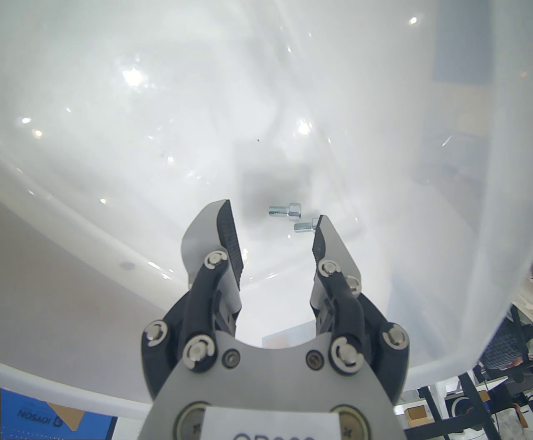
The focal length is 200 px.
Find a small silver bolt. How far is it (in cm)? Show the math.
Pixel: (293, 211)
Endpoints: (268, 212), (300, 212)
Size in the image = 300 - 268 = 32 px
Real size ~ 2.2 cm
Depth = focal length * real size / size in the image = 200 * 2.2 / 32 = 13.8 cm
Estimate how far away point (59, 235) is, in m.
0.129
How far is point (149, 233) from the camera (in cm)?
14.7
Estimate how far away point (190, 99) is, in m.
0.093
